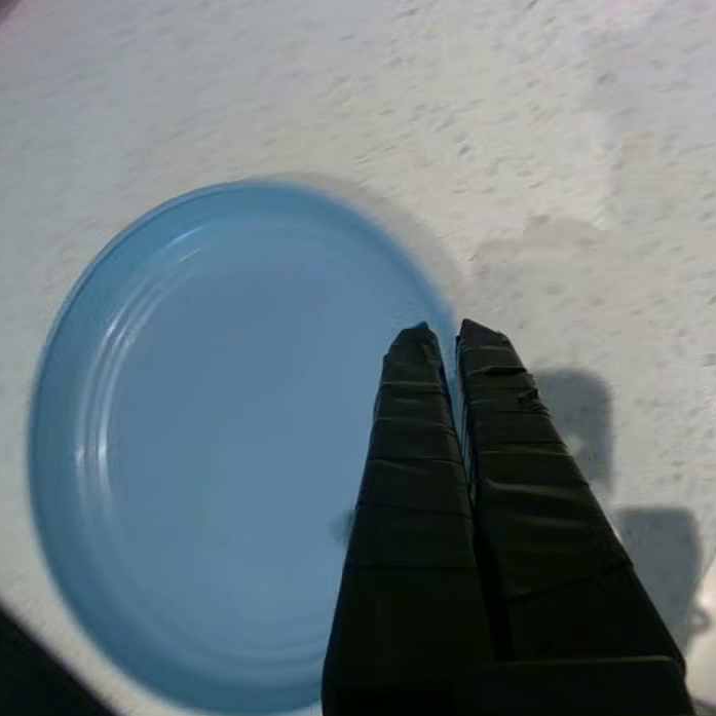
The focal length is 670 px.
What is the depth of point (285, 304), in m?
0.24
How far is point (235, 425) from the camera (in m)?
0.25
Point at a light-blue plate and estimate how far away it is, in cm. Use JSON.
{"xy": [216, 432], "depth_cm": 25.4}
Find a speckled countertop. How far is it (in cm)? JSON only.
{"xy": [555, 124], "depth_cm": 24.2}
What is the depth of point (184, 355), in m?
0.26
